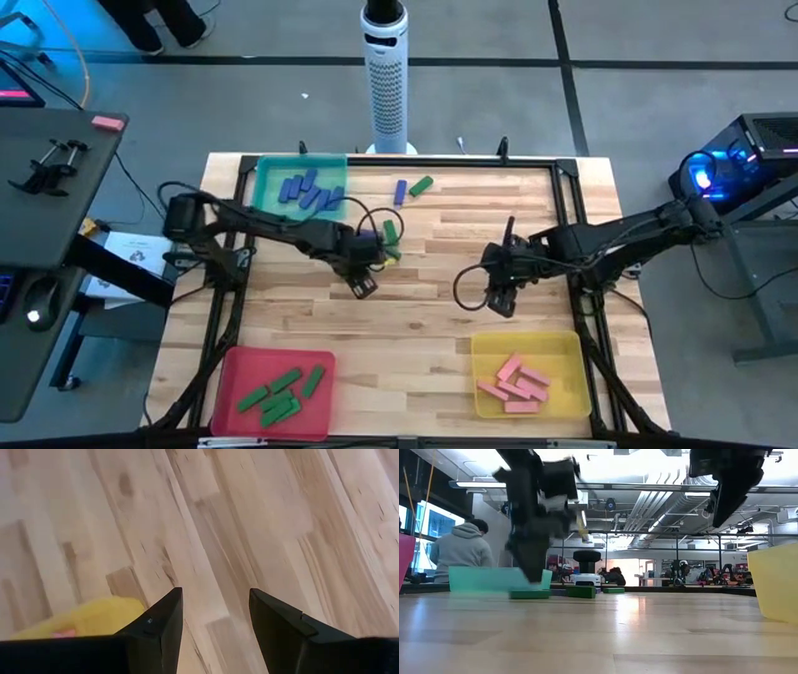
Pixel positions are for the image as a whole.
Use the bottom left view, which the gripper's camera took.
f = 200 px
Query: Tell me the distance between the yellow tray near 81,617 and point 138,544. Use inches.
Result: 4.8
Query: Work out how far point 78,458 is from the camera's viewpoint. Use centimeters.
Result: 27.2
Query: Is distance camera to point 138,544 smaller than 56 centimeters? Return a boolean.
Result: true
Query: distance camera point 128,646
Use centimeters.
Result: 3.9
